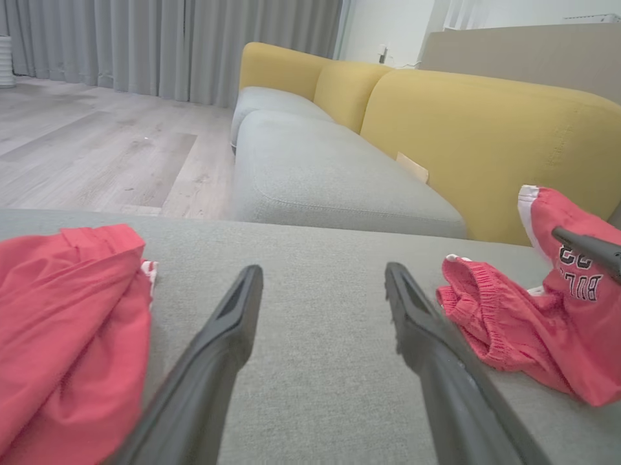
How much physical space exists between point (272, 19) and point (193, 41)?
80.7cm

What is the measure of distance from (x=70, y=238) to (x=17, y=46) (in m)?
4.024

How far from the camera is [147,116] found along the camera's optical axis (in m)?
2.465

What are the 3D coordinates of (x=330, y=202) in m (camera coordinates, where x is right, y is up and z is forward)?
(0.045, 0.064, 0.685)

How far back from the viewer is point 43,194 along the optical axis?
1.143 meters

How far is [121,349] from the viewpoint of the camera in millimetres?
176

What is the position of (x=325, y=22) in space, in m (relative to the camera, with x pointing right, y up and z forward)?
(0.159, 2.173, 3.307)

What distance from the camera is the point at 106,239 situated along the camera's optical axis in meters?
0.235

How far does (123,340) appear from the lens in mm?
179

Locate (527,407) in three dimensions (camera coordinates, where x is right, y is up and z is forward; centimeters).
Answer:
(17.8, -14.4, 24.1)

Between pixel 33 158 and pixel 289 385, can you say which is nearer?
pixel 289 385

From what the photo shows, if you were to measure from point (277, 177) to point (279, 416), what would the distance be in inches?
22.82

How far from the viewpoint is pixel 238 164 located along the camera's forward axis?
3.243ft

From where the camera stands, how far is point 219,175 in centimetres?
164.8

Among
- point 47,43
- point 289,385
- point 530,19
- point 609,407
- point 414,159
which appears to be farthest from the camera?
point 47,43

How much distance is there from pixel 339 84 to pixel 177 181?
3.915 ft

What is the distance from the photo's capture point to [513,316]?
0.271m

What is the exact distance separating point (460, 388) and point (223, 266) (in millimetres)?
299

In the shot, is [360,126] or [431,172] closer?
[431,172]

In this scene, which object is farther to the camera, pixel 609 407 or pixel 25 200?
pixel 25 200

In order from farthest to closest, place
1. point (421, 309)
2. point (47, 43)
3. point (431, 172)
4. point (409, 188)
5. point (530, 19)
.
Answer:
point (47, 43)
point (530, 19)
point (431, 172)
point (409, 188)
point (421, 309)

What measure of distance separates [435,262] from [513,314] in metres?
0.167

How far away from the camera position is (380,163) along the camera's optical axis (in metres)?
0.992
